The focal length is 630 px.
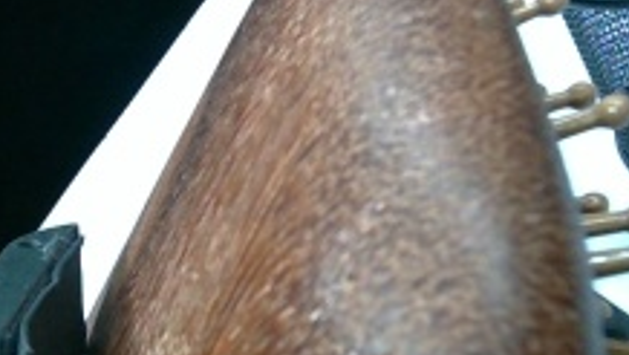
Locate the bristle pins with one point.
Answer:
(627, 223)

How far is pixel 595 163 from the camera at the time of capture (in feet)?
0.84

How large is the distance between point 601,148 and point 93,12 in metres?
1.18

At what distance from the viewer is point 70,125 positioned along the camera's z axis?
123.5cm

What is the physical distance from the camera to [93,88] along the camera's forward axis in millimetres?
1266

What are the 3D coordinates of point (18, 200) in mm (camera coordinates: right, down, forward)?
(-588, 43, 1173)

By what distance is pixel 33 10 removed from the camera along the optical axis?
1.15 m

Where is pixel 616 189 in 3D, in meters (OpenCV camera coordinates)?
(0.105, 0.005, 0.243)

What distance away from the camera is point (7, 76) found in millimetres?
1128

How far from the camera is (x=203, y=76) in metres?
0.48

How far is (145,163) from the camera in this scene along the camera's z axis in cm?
45.9

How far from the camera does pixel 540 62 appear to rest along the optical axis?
0.988ft
